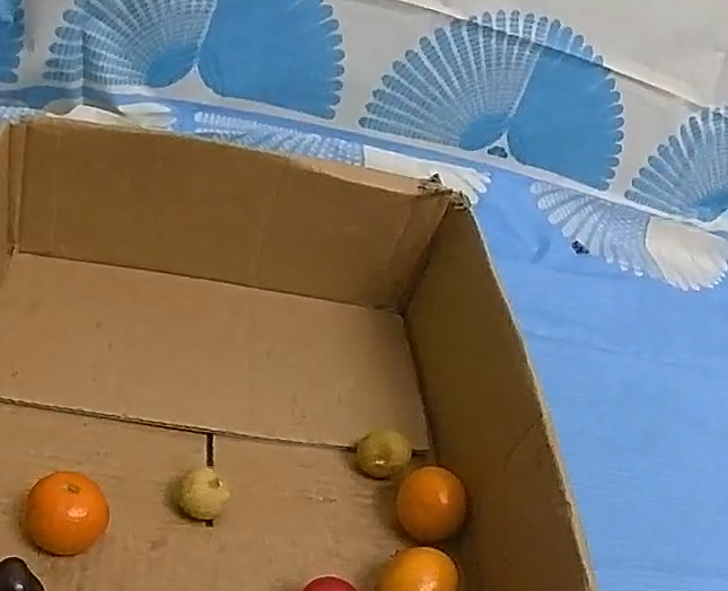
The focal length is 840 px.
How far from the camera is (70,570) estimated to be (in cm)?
34.9

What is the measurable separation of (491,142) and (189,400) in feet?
1.53

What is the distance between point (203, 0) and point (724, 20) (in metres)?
0.51

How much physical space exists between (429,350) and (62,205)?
0.791ft

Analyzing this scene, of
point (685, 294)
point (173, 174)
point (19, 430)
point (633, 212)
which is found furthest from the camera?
point (633, 212)

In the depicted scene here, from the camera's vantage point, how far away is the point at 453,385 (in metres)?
0.48

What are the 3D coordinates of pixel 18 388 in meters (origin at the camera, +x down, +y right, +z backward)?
(0.046, -0.183, -0.419)

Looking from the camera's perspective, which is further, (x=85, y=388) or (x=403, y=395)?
(x=403, y=395)

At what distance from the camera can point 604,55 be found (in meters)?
0.78

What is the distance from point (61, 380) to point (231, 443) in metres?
0.10

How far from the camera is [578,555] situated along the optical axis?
0.32 metres

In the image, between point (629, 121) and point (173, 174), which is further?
point (629, 121)

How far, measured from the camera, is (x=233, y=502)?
411 mm

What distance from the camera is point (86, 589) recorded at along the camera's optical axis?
1.129 ft

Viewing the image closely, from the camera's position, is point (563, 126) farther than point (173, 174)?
Yes

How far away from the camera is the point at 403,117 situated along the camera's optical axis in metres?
0.78

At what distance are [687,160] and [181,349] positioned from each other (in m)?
0.61

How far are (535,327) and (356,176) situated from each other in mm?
219

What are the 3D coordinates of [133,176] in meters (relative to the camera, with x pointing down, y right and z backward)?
(-0.074, -0.134, -0.487)

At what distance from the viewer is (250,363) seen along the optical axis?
1.613ft

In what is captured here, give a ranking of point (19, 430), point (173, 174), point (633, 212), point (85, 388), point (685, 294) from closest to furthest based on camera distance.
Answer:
point (19, 430)
point (85, 388)
point (173, 174)
point (685, 294)
point (633, 212)

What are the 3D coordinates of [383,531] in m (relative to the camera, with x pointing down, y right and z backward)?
(0.122, 0.012, -0.426)

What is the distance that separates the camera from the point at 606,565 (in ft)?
1.61
